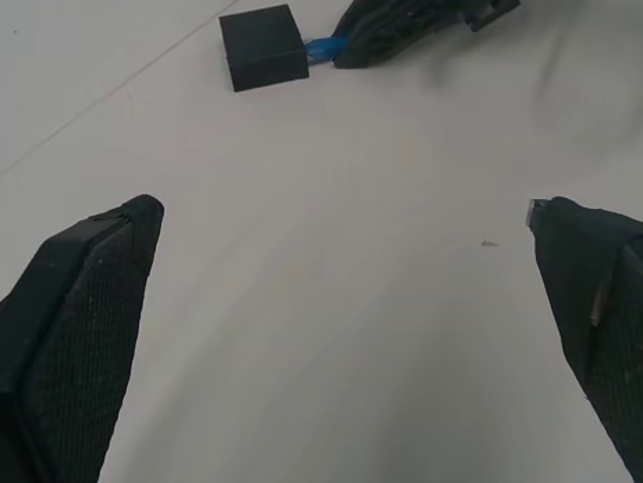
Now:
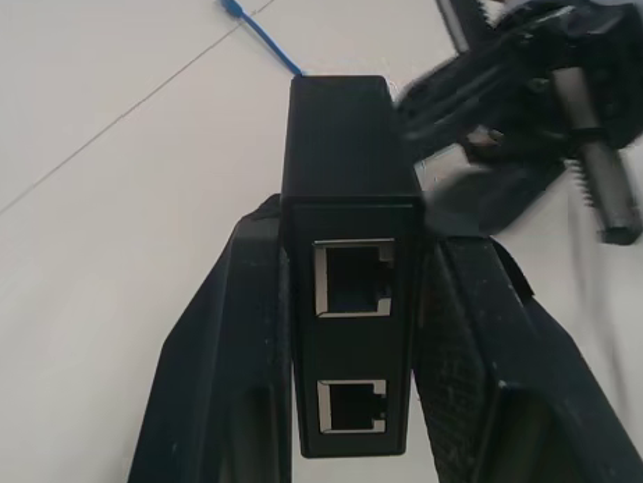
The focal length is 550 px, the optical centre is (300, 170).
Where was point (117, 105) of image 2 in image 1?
[209, 5]
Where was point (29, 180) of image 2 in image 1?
[121, 76]
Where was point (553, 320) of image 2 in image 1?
on the gripper
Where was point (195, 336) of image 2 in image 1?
on the gripper
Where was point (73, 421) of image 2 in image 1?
hidden
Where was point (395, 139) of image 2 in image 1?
on the gripper
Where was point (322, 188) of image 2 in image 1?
on the gripper
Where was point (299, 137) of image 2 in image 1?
on the gripper
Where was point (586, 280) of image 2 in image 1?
out of view
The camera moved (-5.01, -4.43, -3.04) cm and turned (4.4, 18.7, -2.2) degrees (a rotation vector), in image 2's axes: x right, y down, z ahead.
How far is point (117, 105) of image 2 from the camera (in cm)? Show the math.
Same point in image 1: (209, 5)
Lens distortion: small
Without the rotation = (209, 5) rotated by (-4.4, -18.7, 2.2) degrees = (17, 27)
Parallax in x = 17 − 117 = -100 px
Pixels from centre = 17 − 300 = -283 px
Depth = (focal length × move right − pixels from centre × move ahead) / parallax = (550 × (-5.01) − (-283) × (-3.04)) / (-100) = (-2755.5 − 860.32) / (-100) = -3615.82 / (-100) = 36.2 cm
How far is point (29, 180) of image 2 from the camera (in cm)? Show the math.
Same point in image 1: (121, 76)
Lens distortion: small
Without the rotation = (121, 76) rotated by (-4.4, -18.7, 2.2) degrees = (-103, 94)
Parallax in x = -103 − 29 = -132 px
Pixels from centre = -103 − 300 = -403 px
Depth = (focal length × move right − pixels from centre × move ahead) / parallax = (550 × (-5.01) − (-403) × (-3.04)) / (-132) = (-2755.5 − 1225.12) / (-132) = -3980.62 / (-132) = 30.2 cm
